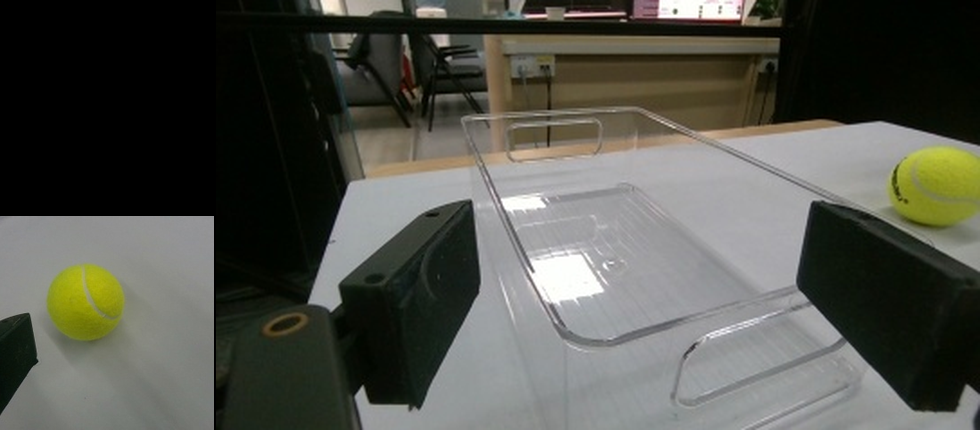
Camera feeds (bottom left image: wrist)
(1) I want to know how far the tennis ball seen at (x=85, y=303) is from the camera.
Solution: 0.143 m.
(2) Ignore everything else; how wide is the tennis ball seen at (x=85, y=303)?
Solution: 0.063 m.
